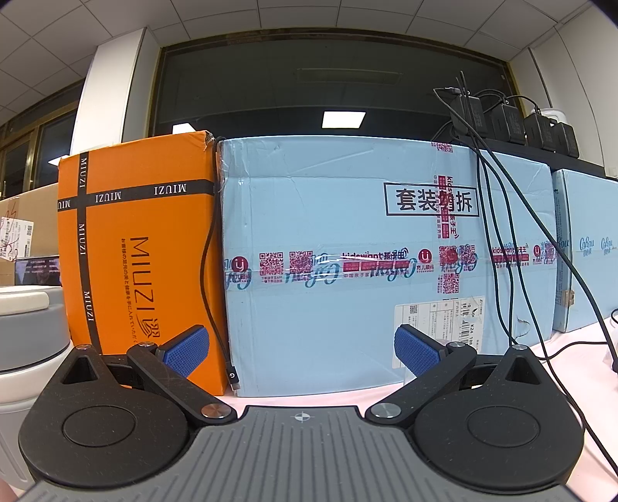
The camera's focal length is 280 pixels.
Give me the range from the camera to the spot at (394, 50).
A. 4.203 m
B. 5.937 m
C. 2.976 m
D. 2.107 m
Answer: D
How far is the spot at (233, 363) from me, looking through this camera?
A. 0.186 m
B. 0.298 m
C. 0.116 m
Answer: B
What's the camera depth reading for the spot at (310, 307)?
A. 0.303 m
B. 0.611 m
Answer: A
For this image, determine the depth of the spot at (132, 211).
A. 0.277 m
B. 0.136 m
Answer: A
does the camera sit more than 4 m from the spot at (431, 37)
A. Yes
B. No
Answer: B
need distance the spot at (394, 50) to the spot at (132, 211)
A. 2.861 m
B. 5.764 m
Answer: A
